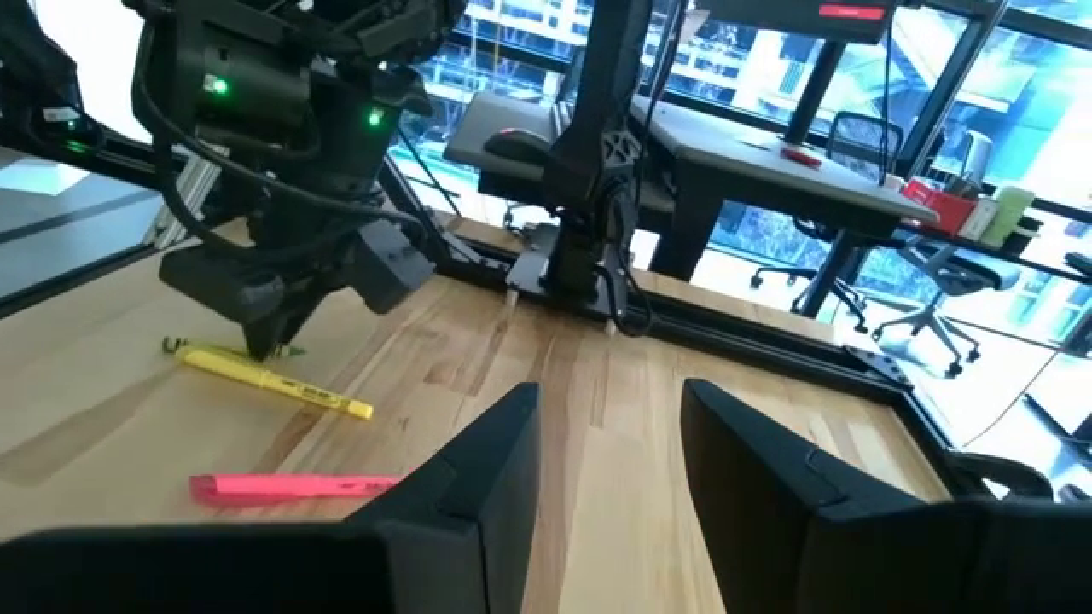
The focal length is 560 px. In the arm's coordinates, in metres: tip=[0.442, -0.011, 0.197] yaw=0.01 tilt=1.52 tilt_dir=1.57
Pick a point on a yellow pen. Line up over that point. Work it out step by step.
Yellow pen: pixel (275, 379)
Spot straight below the gripper: below the picture
Error right in the picture ≈ -0.164 m
Error up in the picture ≈ 0.233 m
Picture right, in the arm's axes = (cos(yaw), sin(yaw)) = (cos(0.01), sin(0.01)) = (1.000, 0.010)
Picture up, in the arm's axes = (-sin(yaw), cos(yaw)) = (-0.010, 1.000)
Move = error right * picture right + error up * picture up = -0.164 * (1.000, 0.010) + 0.233 * (-0.010, 1.000) = (-0.166, 0.231) m
Goal = tip + move = (0.442, -0.011) + (-0.166, 0.231) = (0.276, 0.220) m
Distance to move = sqrt((-0.166)^2 + 0.231^2) = 0.284 m
Lined up to begin with (within 0.02 m)? 0.284 >= 0.02, so no
